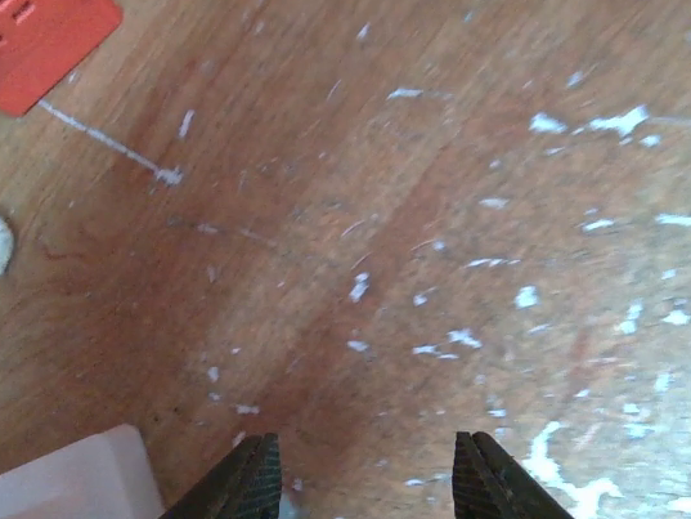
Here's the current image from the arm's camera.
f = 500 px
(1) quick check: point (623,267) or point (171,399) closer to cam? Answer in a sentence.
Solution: Of the two, point (623,267) and point (171,399), the one nearest the camera is point (623,267).
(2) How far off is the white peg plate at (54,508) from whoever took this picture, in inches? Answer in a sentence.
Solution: The scene depth at the white peg plate at (54,508) is 6.1 inches.
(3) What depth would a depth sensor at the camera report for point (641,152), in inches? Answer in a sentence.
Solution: Looking through the camera, point (641,152) is about 5.5 inches away.
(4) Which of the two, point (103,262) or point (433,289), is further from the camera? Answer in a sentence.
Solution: Seen from the camera, of point (103,262) and point (433,289) the further one is point (103,262).
